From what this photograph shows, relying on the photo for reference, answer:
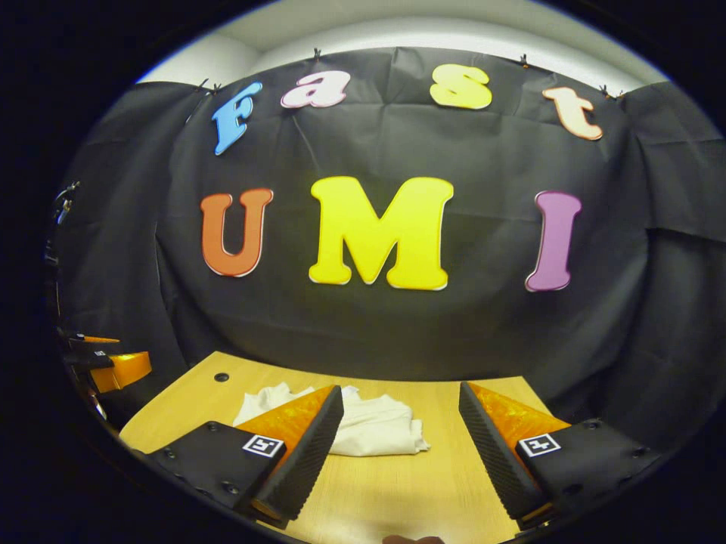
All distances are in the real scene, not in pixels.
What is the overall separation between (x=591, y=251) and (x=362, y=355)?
2.612 feet

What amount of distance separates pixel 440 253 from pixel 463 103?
0.507 m

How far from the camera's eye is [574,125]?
1.311 feet

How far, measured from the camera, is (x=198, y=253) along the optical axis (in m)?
0.700

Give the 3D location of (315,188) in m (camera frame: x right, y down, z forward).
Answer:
(-0.132, -0.250, 0.602)

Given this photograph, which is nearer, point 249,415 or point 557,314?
point 249,415

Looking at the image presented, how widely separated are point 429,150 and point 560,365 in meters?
0.865

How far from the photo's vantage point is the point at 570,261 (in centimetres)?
50.1

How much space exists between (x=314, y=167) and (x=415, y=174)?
0.272 m

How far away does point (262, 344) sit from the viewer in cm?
74.0

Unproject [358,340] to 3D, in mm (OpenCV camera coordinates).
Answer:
(-17, 225, 679)

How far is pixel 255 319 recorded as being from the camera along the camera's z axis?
71.9 cm

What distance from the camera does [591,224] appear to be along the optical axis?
1.512 feet

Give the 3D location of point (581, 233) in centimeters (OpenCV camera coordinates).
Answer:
(61.8, -13.5, 47.7)

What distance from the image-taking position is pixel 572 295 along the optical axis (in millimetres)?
518

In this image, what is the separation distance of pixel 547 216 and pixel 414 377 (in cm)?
67.5

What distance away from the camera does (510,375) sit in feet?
2.036

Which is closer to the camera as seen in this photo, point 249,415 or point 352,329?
point 249,415

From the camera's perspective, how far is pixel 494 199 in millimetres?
524

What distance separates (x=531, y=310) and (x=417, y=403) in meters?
0.451

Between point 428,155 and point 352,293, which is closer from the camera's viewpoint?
point 428,155
